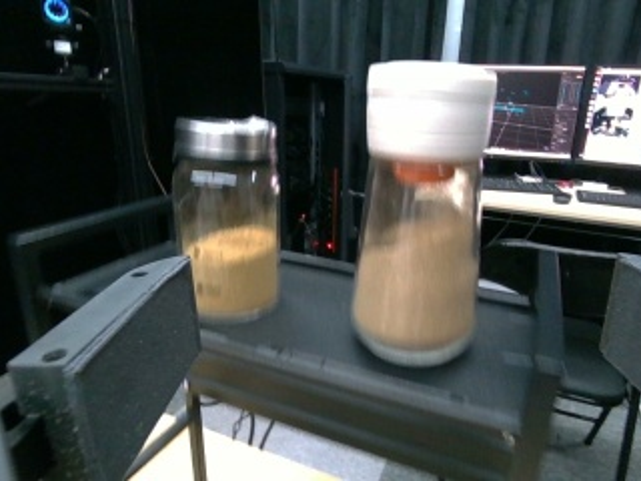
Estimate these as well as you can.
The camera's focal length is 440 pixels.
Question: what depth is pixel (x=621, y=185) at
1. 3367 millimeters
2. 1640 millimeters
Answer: 2. 1640 millimeters

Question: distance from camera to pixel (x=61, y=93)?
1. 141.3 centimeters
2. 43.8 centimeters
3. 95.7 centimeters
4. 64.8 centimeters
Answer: 1. 141.3 centimeters

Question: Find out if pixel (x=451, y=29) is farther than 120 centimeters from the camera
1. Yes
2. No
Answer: 1. Yes

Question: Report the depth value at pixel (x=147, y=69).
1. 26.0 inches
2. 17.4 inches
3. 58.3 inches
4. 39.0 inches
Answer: 3. 58.3 inches

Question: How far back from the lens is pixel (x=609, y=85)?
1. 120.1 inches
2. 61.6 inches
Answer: 2. 61.6 inches

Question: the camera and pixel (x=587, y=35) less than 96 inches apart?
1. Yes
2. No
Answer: 1. Yes

